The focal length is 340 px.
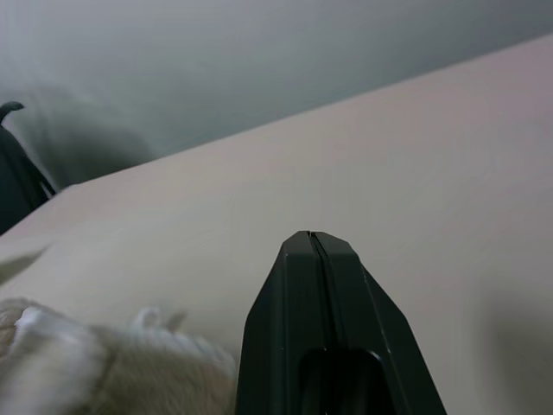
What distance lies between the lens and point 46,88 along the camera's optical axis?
882mm

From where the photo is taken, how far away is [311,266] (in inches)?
2.78

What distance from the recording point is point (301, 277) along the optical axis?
0.07 metres

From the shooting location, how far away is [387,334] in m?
0.06

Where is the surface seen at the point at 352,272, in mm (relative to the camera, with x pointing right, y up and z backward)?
(17, -14, -71)

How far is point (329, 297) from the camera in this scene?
6.6 cm

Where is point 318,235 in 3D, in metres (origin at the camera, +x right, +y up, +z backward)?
(0.012, -0.007, -0.088)

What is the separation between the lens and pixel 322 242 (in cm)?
8.1

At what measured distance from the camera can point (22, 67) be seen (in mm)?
858

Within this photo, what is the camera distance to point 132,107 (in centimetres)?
84.9

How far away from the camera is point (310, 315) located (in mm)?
62

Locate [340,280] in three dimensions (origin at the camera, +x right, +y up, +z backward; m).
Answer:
(0.014, -0.015, -0.068)
